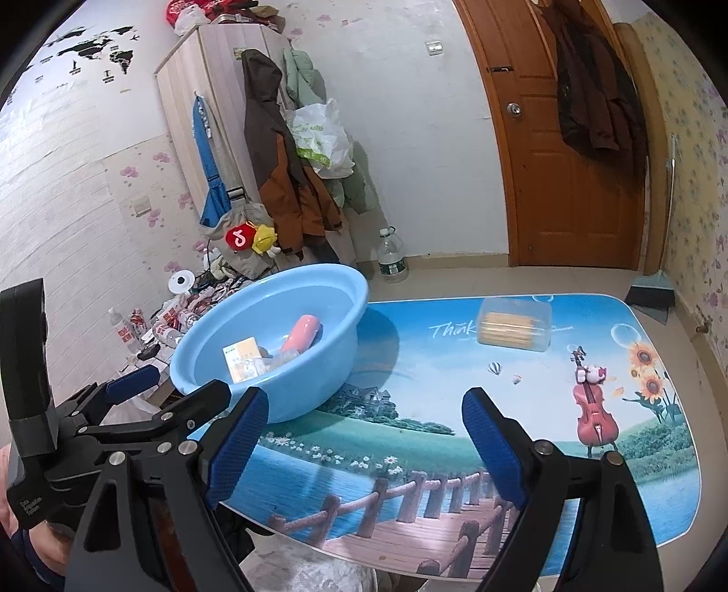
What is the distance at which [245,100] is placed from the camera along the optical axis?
0.857 metres

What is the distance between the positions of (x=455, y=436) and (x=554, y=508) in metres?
0.191

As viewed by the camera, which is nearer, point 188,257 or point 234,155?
point 234,155

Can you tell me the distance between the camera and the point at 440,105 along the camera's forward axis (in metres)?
1.102

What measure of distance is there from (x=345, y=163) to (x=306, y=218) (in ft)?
1.032

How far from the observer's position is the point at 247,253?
102.8cm

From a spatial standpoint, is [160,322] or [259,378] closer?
[259,378]

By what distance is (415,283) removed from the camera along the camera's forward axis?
1595 mm

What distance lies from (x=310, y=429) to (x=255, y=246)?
2.974 feet

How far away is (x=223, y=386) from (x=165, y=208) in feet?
4.487

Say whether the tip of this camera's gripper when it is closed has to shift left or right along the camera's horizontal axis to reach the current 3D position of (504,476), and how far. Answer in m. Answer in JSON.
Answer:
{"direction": "right", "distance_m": 0.043}

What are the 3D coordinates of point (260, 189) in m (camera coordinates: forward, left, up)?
(1.008, 0.427, 0.504)

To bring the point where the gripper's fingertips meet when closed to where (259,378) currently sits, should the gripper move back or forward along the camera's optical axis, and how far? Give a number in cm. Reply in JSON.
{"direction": "forward", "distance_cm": 7.7}

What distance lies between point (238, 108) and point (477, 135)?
114.8cm

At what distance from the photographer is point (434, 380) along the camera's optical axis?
28.6 cm

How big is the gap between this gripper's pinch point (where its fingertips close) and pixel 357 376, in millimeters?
197

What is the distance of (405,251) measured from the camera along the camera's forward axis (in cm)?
171.4

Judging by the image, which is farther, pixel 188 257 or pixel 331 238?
pixel 331 238

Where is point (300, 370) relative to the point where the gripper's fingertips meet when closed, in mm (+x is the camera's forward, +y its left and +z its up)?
(86, 52, -9)

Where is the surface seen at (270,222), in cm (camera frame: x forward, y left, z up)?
(104.0, 38.3, 36.5)

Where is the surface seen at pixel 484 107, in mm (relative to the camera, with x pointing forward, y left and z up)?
(1022, -601, 1028)

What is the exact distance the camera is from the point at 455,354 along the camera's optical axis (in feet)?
1.015

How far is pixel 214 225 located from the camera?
1.012m

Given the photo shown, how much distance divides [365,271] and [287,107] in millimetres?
1159

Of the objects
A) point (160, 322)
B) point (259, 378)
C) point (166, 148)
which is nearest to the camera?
point (259, 378)

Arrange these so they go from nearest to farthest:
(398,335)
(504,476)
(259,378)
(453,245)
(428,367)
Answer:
(504,476), (259,378), (428,367), (398,335), (453,245)

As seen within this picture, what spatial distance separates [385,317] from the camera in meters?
0.414
